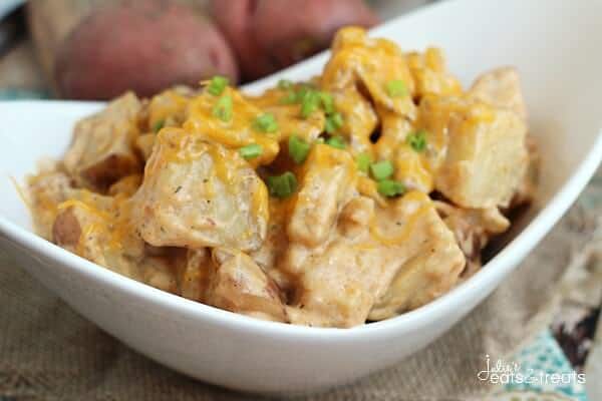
Q: Which is the closer of the two, the cheesy potato dish at 300,187 or the spot at pixel 560,272?
A: The cheesy potato dish at 300,187 is closer.
Q: What's the camera depth reading for the potato chunk at 375,264?
A: 31.5 cm.
Q: Determine whether the spot at pixel 96,109 is located at a distance greater than 96 cm from the camera.
A: No
Q: Estimate depth: the spot at pixel 317,273.
A: Somewhere near 30.9 cm.
Q: Depth estimate for the spot at pixel 304,160, please.
A: Looks like 32.8 cm.
Q: Not the pixel distance, the real one: how far is the spot at pixel 304,160 from the potato chunk at 375,264?
A: It comes to 3.8 cm.
